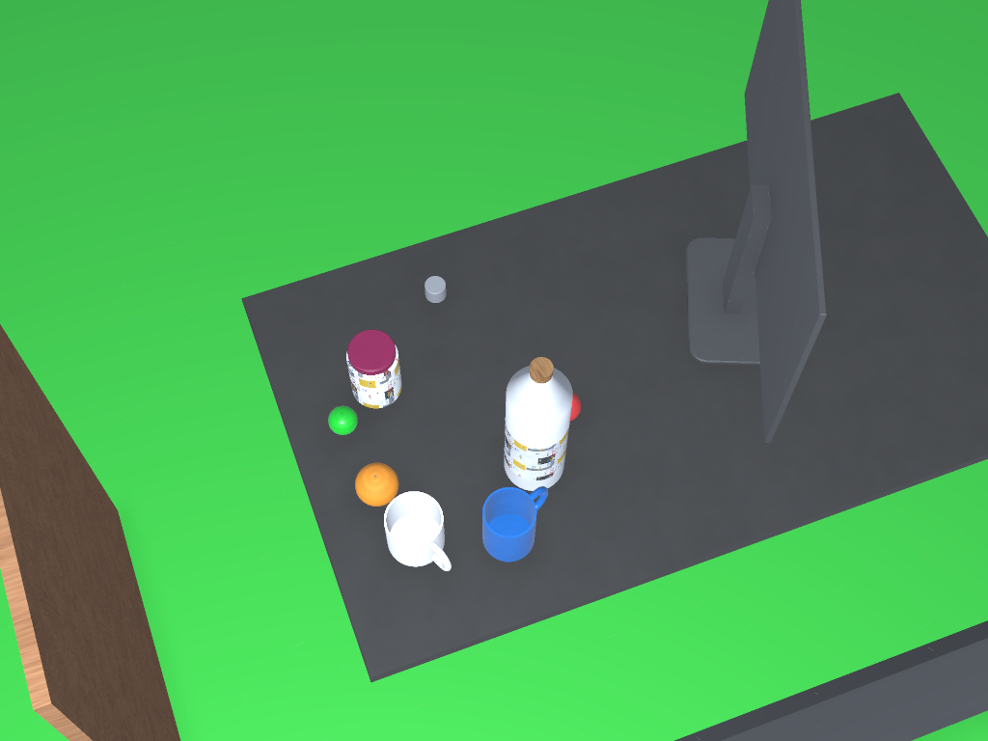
Calculate the distance from the monitor near (766, 233) to the cylinder near (435, 288).
Answer:
1.7 feet
Is the monitor near (766, 233) out past 4 feet from the camera?
Answer:
Yes
distance from camera to the mug near (510, 521)?
Answer:
6.8 feet
In this picture, how far from the camera is the point at (530, 488)?
Answer:
6.8 feet
